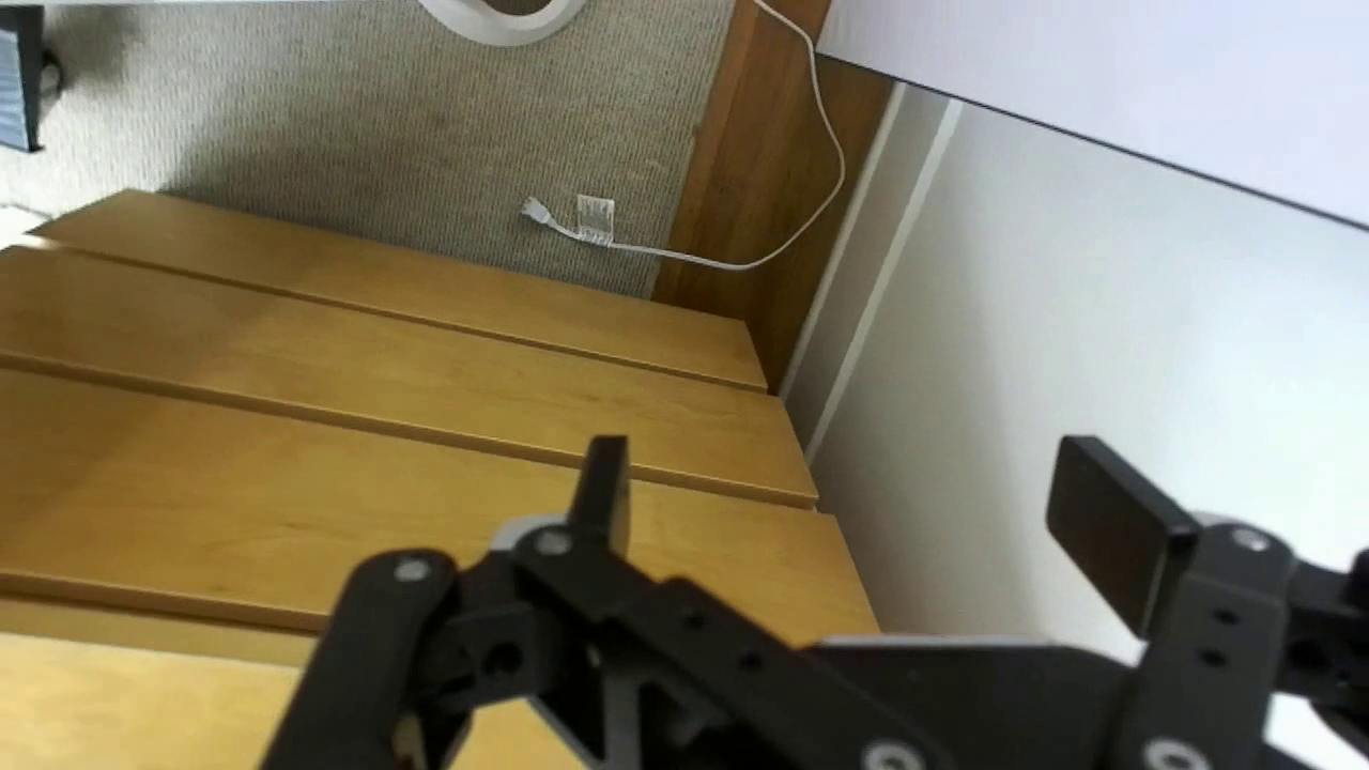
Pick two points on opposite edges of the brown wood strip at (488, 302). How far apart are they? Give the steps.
Real size ~ 82.4 cm
Opposite edges: (74, 212), (758, 361)
Size in the image = sqrt((758 - 74)**2 + (361 - 212)**2) = 700 px
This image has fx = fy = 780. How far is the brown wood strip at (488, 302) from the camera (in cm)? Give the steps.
Distance from the camera = focal length * real size / size in the image = 780 * 82.4 / 700 = 91.8 cm
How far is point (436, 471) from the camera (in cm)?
62.2
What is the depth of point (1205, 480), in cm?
50.0
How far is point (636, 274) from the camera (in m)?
1.183
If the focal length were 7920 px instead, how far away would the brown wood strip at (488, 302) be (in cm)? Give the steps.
Distance from the camera = focal length * real size / size in the image = 7920 * 82.4 / 700 = 932.3 cm
